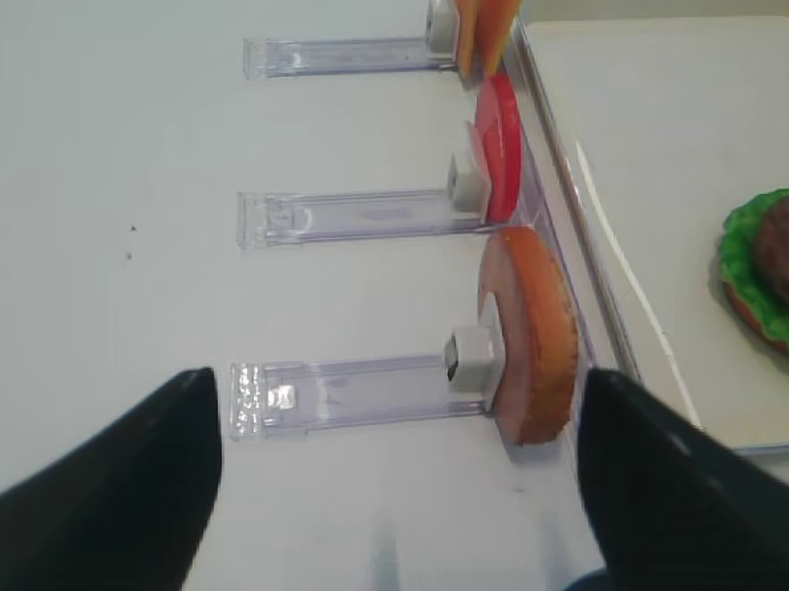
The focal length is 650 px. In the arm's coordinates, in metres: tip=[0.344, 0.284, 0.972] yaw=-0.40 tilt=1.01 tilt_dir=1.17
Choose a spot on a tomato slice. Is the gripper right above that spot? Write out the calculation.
Tomato slice: at (500, 152)
Going straight down, the gripper lands at: (400, 583)
Offset right in the image ≈ 0.056 m
Offset up in the image ≈ 0.195 m
Image right, in the arm's axes = (cos(yaw), sin(yaw)) = (cos(-0.40), sin(-0.40)) = (0.921, -0.389)
Image up, in the arm's axes = (-sin(yaw), cos(yaw)) = (0.389, 0.921)
Move = offset right × image right + offset up × image up = 0.056 × (0.921, -0.389) + 0.195 × (0.389, 0.921) = (0.127, 0.158) m
Goal = tip + move = (0.344, 0.284) + (0.127, 0.158) = (0.471, 0.442) m
Distance to move = √(0.127² + 0.158²) = 0.203 m
Lined up (within 0.02 m)? 0.203 ≥ 0.02, so no
